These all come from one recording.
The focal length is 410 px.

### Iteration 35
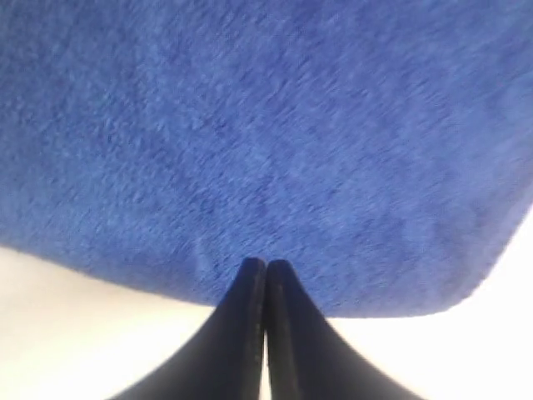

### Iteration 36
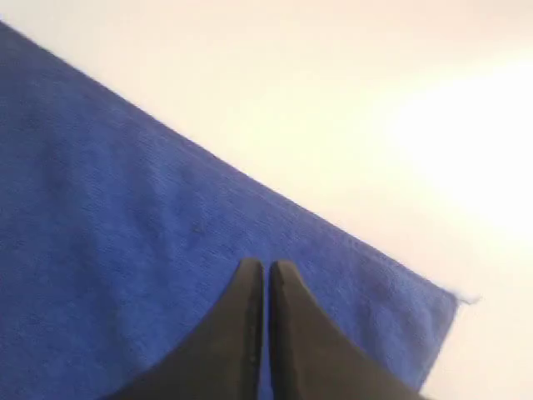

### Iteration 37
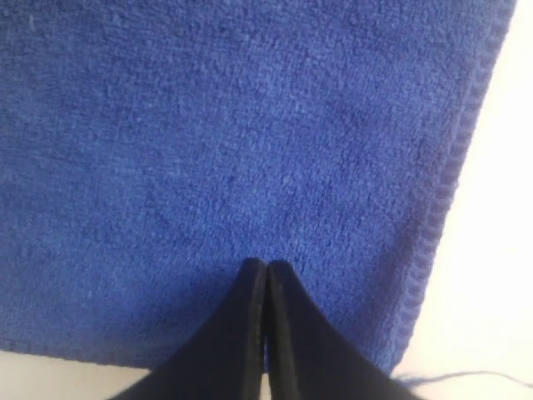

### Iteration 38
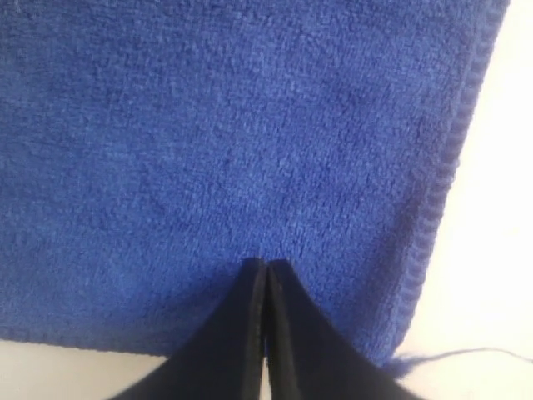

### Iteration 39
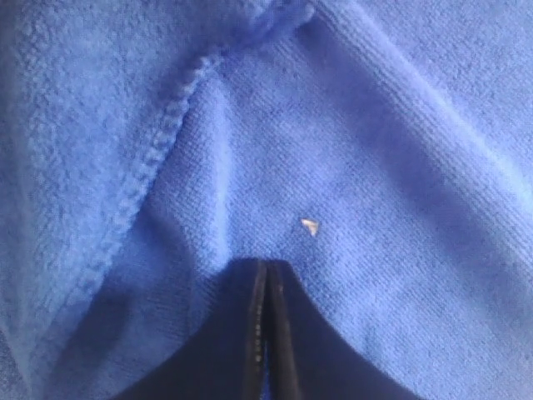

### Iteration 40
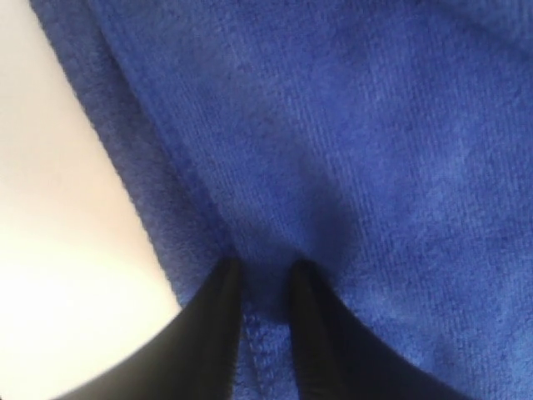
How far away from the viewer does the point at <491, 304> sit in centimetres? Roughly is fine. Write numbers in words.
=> Eleven centimetres.
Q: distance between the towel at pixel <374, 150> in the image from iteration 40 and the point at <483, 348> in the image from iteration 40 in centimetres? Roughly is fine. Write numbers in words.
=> Six centimetres.
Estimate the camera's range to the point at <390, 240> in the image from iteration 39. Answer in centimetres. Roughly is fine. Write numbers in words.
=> Twelve centimetres.
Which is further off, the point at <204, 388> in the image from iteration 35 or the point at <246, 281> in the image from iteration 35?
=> The point at <246, 281> in the image from iteration 35.
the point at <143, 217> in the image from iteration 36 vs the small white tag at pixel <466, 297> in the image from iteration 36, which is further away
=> The small white tag at pixel <466, 297> in the image from iteration 36.
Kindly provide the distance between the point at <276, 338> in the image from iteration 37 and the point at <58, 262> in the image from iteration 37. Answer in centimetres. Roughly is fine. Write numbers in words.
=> Eight centimetres.
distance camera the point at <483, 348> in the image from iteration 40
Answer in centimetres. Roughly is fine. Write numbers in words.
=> Eleven centimetres.
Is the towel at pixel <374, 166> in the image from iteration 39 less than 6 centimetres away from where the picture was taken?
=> Nope.
